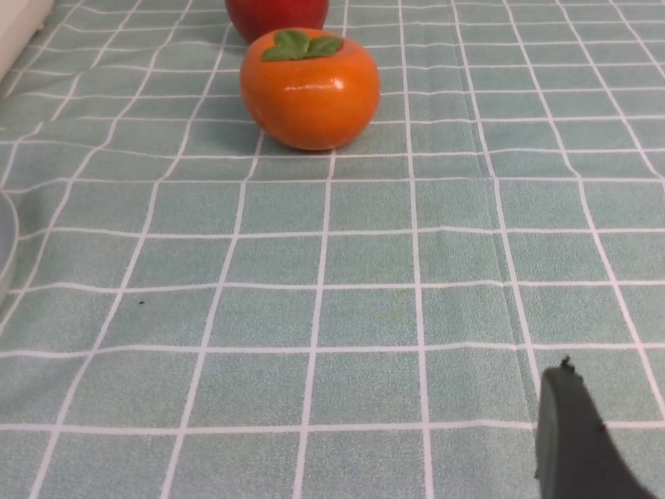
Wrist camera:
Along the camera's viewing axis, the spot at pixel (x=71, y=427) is 26 cm out.
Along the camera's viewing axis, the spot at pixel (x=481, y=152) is 39 cm out.
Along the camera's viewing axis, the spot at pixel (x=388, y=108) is 43 cm out.
